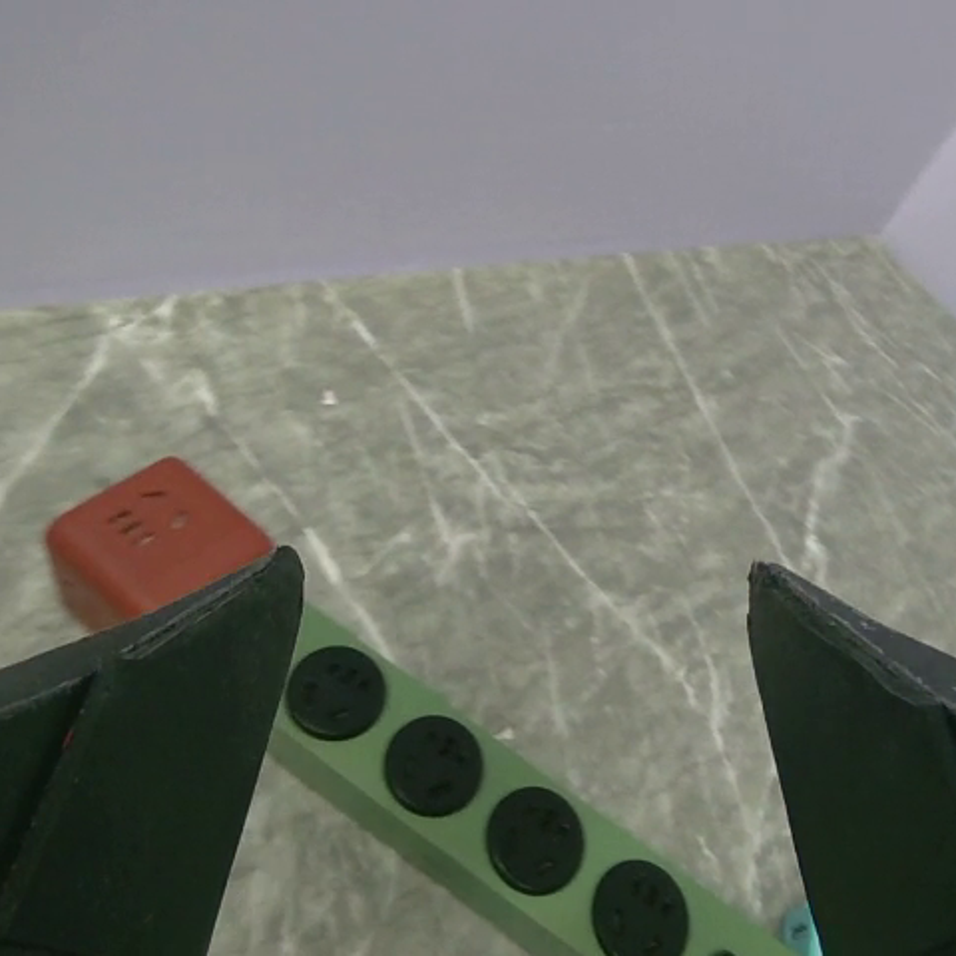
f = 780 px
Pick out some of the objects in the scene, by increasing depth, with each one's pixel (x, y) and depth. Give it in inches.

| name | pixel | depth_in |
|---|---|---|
| teal plastic object | [347, 773] | 10.7 |
| red block | [160, 534] | 10.7 |
| green block with black circles | [387, 749] | 11.0 |

